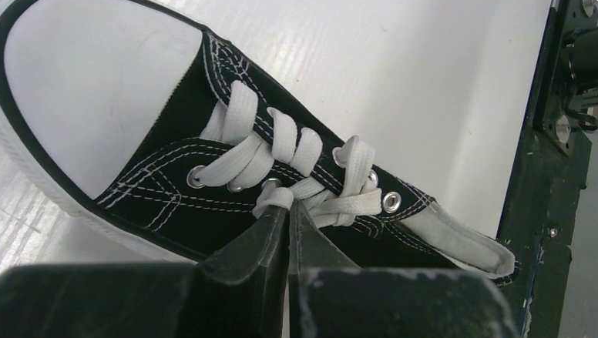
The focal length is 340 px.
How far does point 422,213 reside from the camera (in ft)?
0.550

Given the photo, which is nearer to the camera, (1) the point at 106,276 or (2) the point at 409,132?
(1) the point at 106,276

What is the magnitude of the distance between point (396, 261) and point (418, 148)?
3.63 inches

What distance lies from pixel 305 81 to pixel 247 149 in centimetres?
8.3

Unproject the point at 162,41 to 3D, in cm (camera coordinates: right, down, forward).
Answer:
(-4.6, -4.3, 11.2)

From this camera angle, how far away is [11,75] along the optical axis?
0.095m

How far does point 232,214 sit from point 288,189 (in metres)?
0.025

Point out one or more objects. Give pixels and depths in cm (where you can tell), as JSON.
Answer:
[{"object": "black sneaker", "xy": [163, 188], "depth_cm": 11.9}, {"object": "black base rail", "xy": [552, 172], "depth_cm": 33.4}, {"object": "laces", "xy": [341, 204]}]

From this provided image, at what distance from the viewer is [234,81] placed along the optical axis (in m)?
0.121

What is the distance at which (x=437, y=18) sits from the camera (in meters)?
0.250

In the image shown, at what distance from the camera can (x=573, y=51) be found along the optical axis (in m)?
0.329

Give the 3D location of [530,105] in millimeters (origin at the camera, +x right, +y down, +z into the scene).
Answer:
(225, -62, 319)

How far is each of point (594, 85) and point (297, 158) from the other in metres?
0.371

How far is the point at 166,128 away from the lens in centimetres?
11.4

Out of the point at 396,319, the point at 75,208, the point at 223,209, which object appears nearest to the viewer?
the point at 396,319

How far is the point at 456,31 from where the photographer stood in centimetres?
26.2

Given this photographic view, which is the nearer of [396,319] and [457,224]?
[396,319]

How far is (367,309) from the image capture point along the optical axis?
3.1 cm
